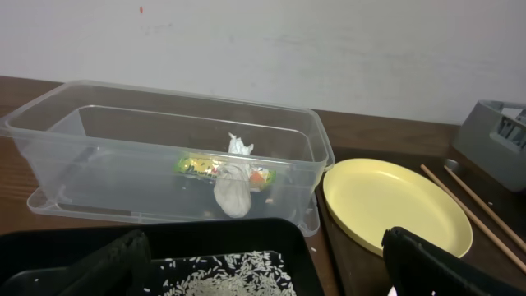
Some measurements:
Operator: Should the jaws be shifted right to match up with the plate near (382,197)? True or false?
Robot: True
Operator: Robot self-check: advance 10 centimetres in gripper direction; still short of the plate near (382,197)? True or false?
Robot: True
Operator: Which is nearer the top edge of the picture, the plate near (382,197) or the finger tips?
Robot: The plate near (382,197)
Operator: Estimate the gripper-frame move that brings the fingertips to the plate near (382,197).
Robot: 16.7 centimetres to the right, then 15.6 centimetres down, then 23.7 centimetres forward
